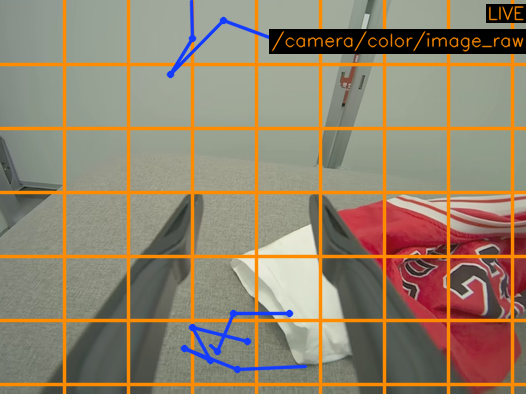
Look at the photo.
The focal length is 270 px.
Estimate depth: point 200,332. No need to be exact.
About 21 centimeters.

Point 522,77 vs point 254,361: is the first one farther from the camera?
Yes.

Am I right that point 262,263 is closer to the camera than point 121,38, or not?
Yes.

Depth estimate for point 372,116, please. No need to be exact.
About 73 centimeters.

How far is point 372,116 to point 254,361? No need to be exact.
About 70 centimeters.

